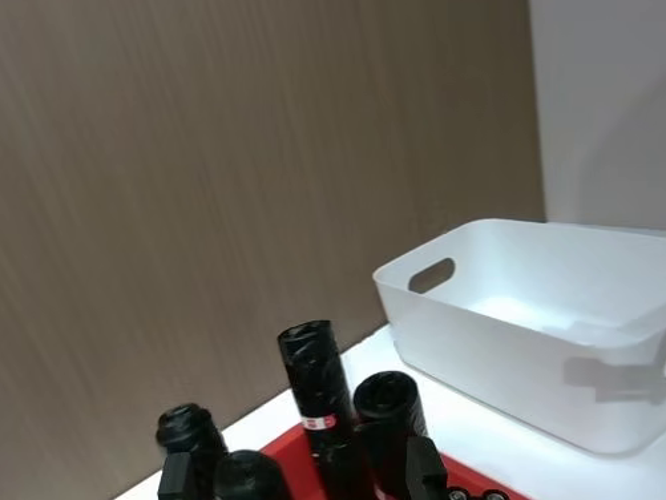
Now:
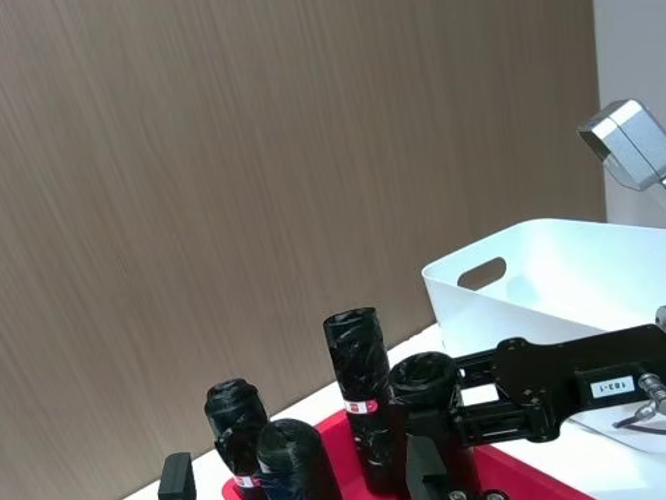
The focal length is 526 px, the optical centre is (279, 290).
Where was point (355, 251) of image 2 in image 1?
[306, 256]
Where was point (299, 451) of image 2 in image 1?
[259, 487]
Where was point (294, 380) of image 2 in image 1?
[248, 390]
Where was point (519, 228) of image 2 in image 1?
[465, 228]
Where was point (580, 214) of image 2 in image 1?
[523, 214]
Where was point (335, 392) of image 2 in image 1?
[290, 400]
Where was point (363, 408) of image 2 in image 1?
[321, 424]
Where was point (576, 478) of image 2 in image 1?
[530, 481]
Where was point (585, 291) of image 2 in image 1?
[530, 290]
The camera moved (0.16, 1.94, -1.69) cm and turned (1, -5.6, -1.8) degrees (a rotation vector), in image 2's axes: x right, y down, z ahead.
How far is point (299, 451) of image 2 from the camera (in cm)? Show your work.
Same point in image 1: (259, 487)
Lens distortion: small
Without the rotation = (259, 487) rotated by (-1, 5.6, 1.8) degrees = (304, 498)
Parallax in y = 498 - 451 = 47 px
Pixels from centre = 498 - 290 = 208 px
Depth = (focal length * move down - pixels from centre * move ahead) / parallax = (526 * 1.94 - 208 * (-1.69)) / 47 = (1020.44 - (-351.52)) / 47 = 1371.96 / 47 = 29.2 cm
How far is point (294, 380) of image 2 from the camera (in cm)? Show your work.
Same point in image 1: (248, 390)
Lens distortion: small
Without the rotation = (248, 390) rotated by (-1, 5.6, 1.8) degrees = (296, 399)
Parallax in y = 399 - 380 = 19 px
Pixels from centre = 399 - 290 = 109 px
Depth = (focal length * move down - pixels from centre * move ahead) / parallax = (526 * 1.94 - 109 * (-1.69)) / 19 = (1020.44 - (-184.21)) / 19 = 1204.65 / 19 = 63.4 cm
